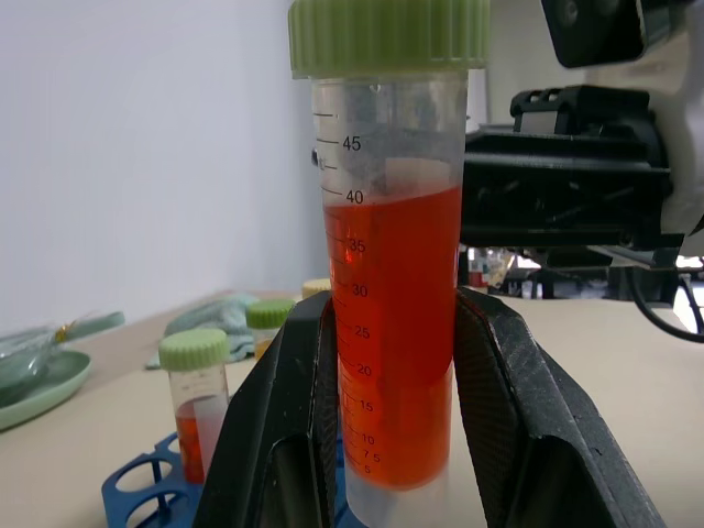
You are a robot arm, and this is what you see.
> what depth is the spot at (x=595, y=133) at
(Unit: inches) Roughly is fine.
5
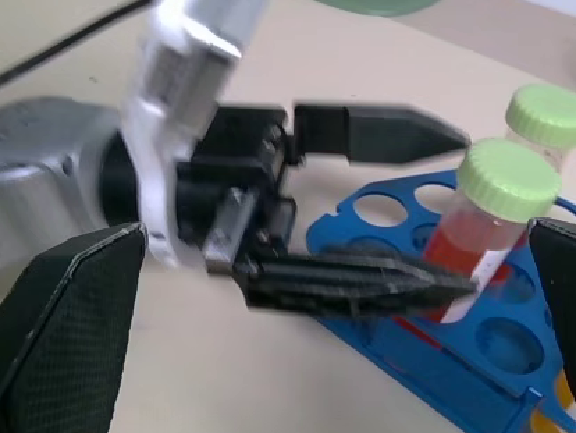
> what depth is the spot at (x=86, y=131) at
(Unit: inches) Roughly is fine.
8
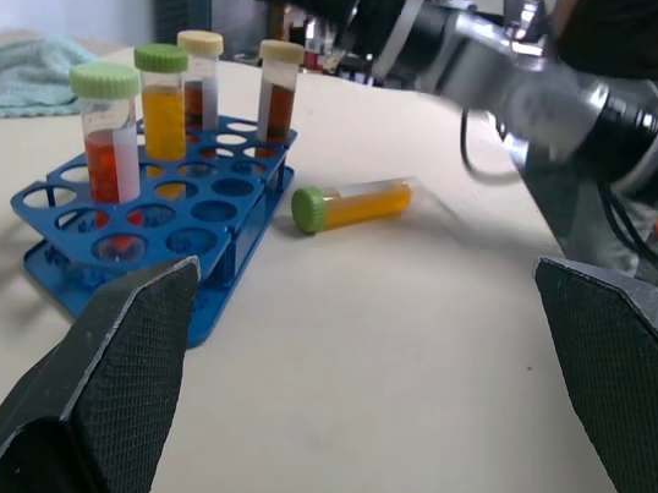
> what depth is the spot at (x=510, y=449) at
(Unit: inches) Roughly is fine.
9
